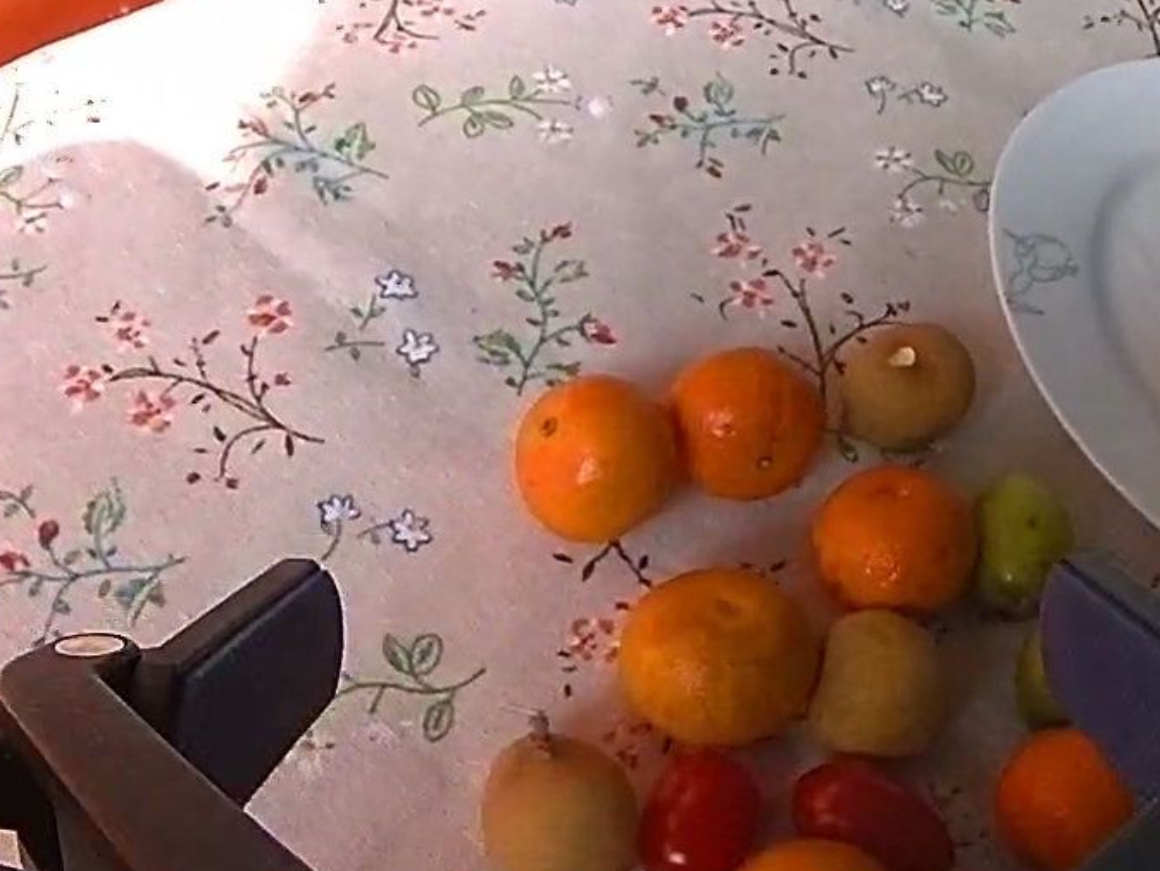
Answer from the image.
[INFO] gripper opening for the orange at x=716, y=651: 3.5 cm
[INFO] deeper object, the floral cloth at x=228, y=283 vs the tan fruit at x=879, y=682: The floral cloth
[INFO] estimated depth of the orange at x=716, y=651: 21.2 cm
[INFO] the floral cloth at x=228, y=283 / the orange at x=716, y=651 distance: 14.6 cm
